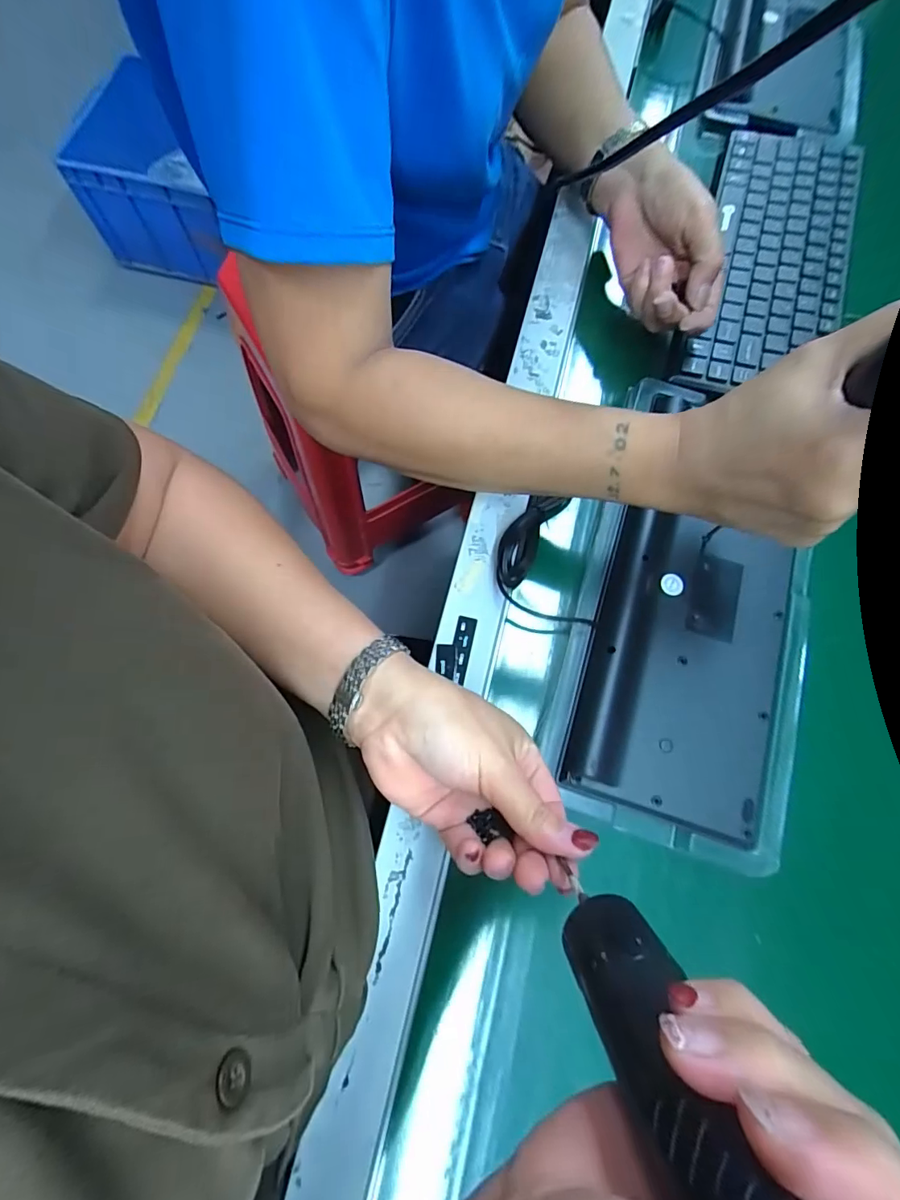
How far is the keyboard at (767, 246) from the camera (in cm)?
42.4
